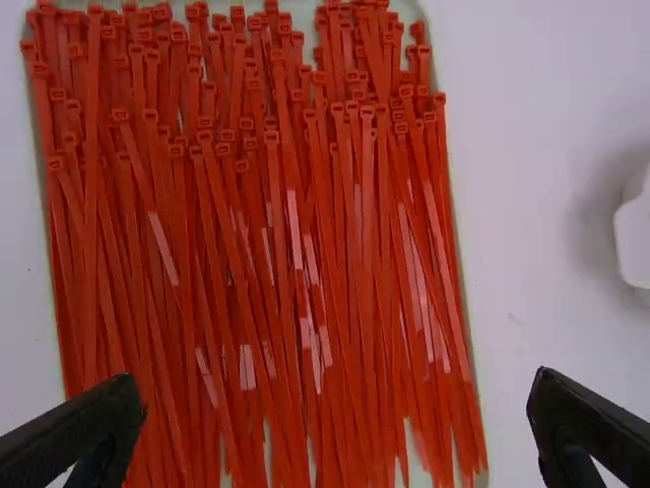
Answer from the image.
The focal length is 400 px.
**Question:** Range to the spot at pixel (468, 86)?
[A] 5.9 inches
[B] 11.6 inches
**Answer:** B

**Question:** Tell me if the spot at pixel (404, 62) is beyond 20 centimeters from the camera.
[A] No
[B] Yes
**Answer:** B

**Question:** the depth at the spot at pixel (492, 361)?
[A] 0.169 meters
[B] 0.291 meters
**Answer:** B

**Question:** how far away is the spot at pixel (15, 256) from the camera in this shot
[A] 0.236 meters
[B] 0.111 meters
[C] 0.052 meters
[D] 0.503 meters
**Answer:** A

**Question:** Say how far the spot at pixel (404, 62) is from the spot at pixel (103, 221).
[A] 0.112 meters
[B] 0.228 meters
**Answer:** B

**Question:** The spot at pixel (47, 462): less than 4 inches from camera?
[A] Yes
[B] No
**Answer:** A

